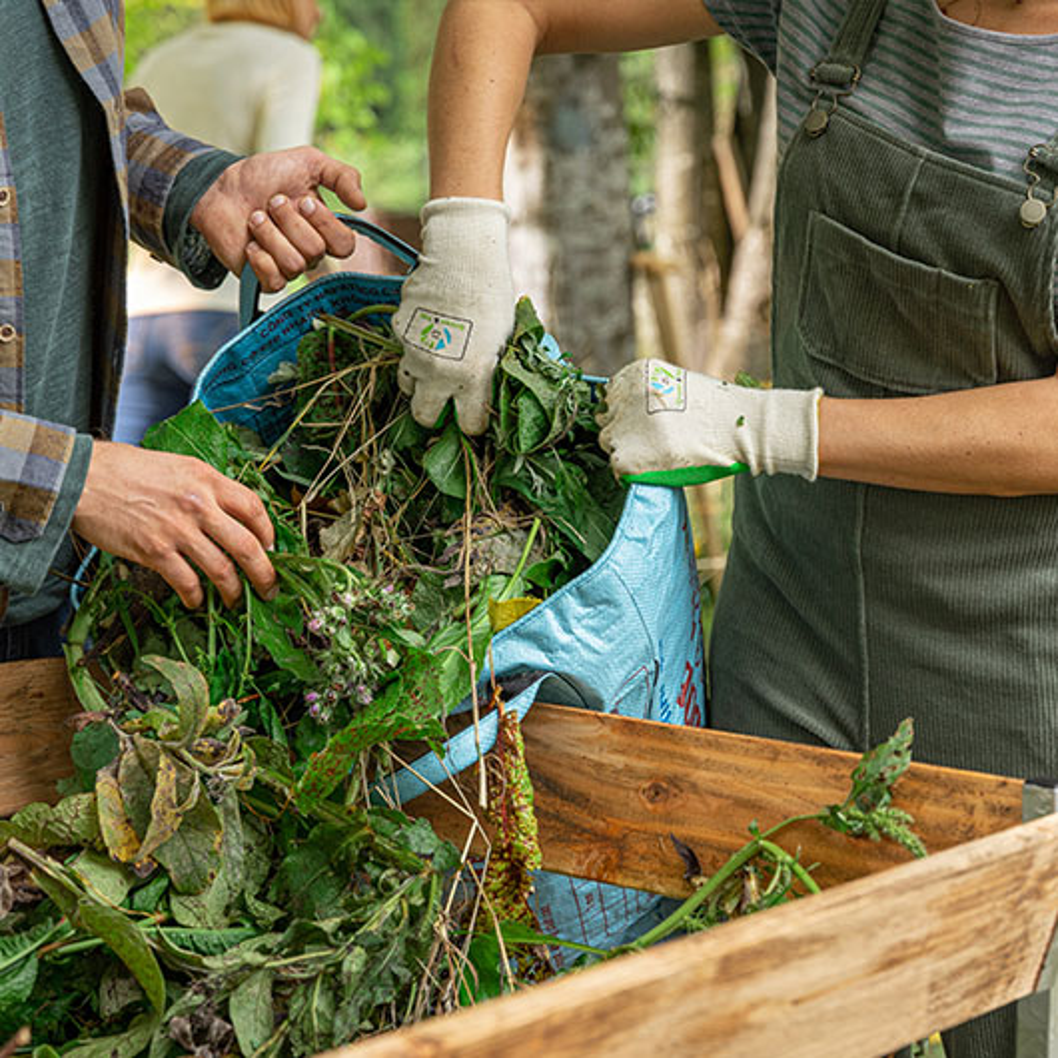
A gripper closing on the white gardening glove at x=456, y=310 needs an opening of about 0.09 m.
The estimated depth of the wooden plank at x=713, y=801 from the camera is 1.25 m.
